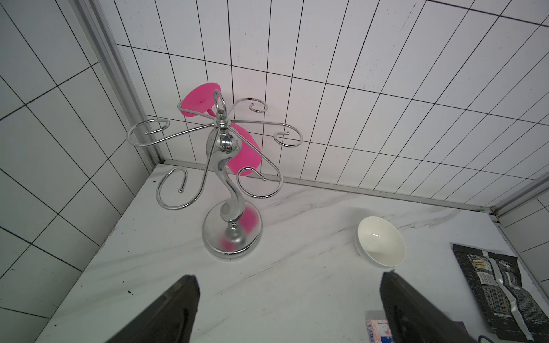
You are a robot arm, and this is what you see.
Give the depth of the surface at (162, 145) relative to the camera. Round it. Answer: About 58 cm from the camera.
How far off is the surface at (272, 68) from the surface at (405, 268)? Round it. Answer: 56 cm
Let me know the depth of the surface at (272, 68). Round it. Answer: Around 42 cm.
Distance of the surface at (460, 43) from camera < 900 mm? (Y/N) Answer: Y.
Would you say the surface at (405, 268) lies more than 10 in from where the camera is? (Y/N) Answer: Y.
